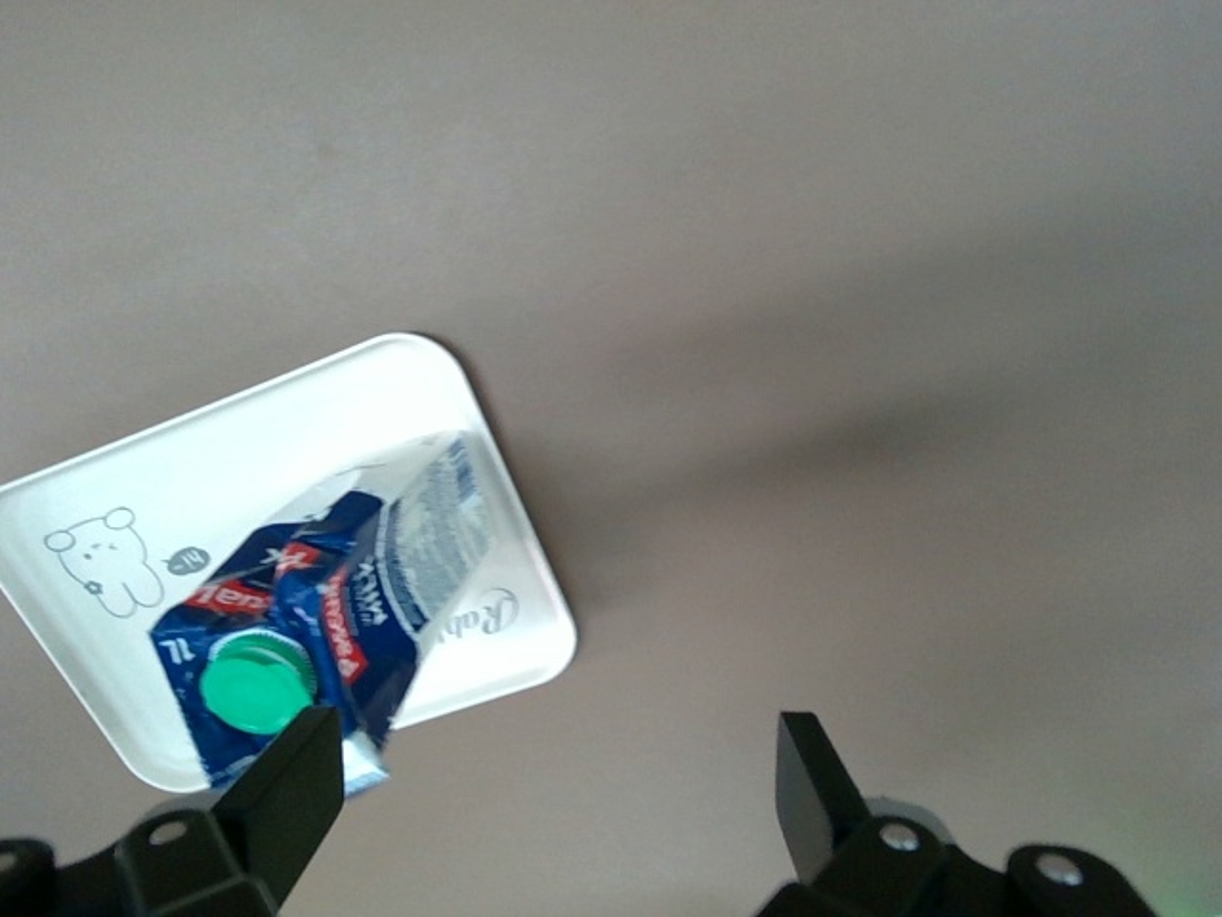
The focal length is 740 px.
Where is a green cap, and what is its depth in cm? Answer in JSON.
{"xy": [256, 682], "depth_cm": 22.6}
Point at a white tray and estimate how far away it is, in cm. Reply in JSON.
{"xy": [176, 491], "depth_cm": 41.5}
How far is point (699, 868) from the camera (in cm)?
49.7
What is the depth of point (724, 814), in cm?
48.4
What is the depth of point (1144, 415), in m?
0.395
